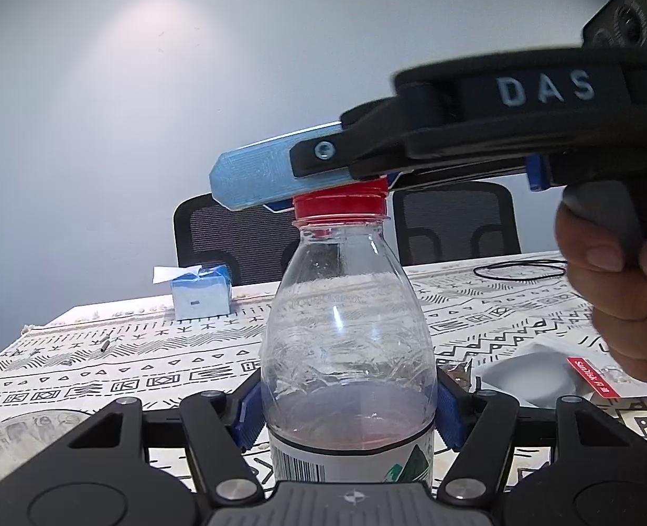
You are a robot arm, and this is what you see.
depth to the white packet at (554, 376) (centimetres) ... 27.4
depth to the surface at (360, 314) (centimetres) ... 10.5
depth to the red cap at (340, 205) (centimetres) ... 10.4
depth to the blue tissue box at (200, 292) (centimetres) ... 61.5
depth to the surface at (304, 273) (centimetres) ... 11.0
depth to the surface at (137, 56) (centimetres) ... 143.7
